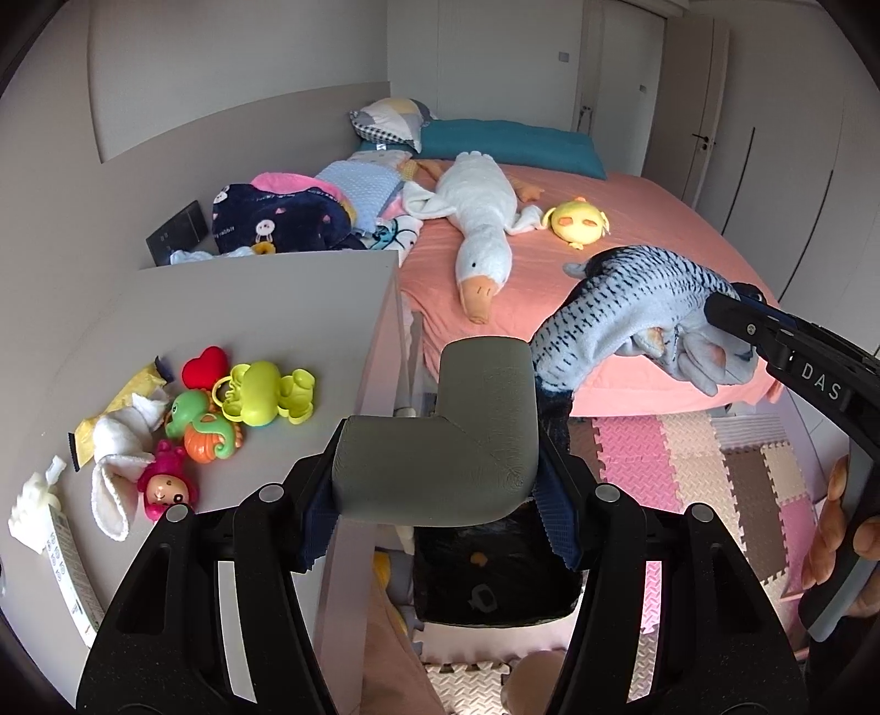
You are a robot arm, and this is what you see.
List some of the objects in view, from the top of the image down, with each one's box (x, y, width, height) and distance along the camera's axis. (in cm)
- teal pillow: [419, 119, 188, 61], 158.3 cm
- white goose plush toy: [403, 151, 139, 173], 95.0 cm
- yellow round plush toy: [542, 197, 68, 53], 96.6 cm
- red heart toy: [181, 345, 48, 46], 23.4 cm
- yellow-green plastic toy: [212, 361, 104, 66], 21.2 cm
- green seahorse toy: [166, 389, 76, 75], 19.2 cm
- black trash bin: [413, 502, 169, 125], 72.0 cm

